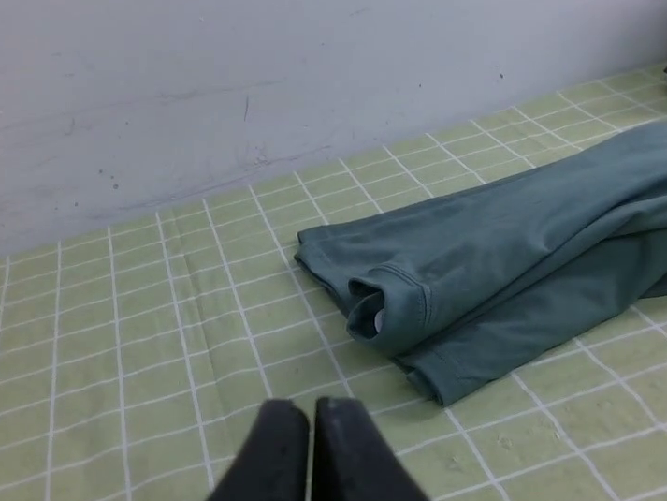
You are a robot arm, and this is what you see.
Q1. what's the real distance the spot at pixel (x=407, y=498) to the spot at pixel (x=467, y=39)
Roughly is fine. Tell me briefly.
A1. approx 80 centimetres

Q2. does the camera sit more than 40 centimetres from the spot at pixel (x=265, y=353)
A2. yes

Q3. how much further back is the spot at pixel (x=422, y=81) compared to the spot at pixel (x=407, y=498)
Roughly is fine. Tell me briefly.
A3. by 76 centimetres

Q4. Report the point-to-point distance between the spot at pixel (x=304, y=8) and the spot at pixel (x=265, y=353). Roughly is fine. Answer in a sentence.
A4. That's roughly 36 centimetres.

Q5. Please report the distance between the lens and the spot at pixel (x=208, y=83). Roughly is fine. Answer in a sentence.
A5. I'd estimate 78 centimetres.

